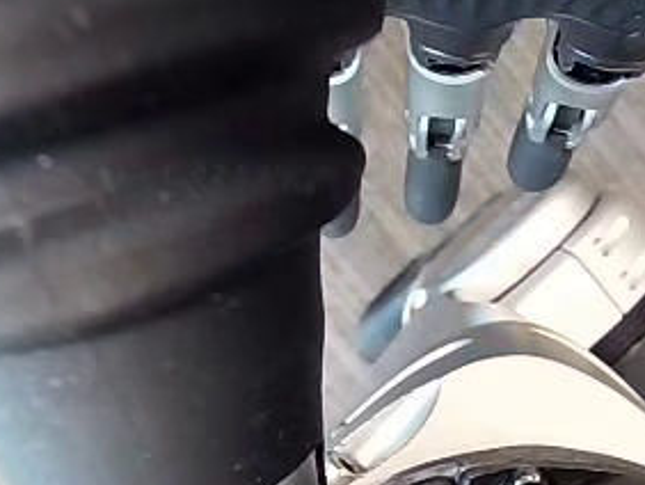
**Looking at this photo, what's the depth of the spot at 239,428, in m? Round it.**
approx. 0.06 m

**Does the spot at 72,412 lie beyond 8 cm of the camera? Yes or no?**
no

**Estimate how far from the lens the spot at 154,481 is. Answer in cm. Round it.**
approx. 6 cm

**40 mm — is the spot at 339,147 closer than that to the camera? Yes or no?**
no

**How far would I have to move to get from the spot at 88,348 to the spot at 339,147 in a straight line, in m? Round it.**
approx. 0.03 m

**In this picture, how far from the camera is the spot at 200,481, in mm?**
approx. 64 mm

